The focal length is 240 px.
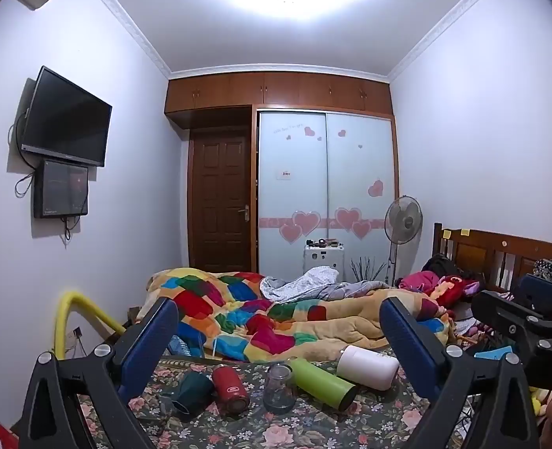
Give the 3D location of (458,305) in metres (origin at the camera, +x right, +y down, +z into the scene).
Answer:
(0.996, 0.437, 0.987)

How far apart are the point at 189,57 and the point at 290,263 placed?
2.486m

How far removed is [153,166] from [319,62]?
211.7cm

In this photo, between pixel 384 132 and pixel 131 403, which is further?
pixel 384 132

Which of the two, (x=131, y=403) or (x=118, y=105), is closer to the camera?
(x=131, y=403)

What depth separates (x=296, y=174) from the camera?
2.452m

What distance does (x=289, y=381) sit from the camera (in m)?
0.418

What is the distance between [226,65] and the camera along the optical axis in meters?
2.281

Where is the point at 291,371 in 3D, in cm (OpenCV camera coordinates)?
(3.1, 30.6, 43.8)

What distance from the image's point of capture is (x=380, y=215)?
245.5 centimetres

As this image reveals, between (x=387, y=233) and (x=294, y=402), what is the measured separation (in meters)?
1.828

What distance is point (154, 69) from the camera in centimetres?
189.8

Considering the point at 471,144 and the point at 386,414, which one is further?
the point at 471,144

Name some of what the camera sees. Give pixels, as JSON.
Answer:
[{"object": "floral tabletop", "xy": [263, 445]}]

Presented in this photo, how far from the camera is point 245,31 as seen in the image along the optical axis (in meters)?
1.646

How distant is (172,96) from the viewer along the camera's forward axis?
234.3 cm

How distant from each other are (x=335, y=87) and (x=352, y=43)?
639 mm

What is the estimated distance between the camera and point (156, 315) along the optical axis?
9.5 cm
